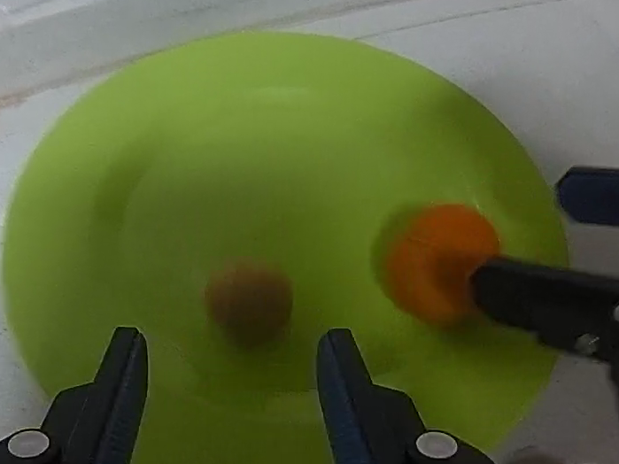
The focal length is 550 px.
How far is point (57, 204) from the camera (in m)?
0.20
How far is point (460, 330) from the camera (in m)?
0.18
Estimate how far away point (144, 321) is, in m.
0.18
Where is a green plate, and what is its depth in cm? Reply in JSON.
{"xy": [280, 150], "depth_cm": 23.6}
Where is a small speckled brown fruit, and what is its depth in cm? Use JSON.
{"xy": [245, 297], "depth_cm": 17.6}
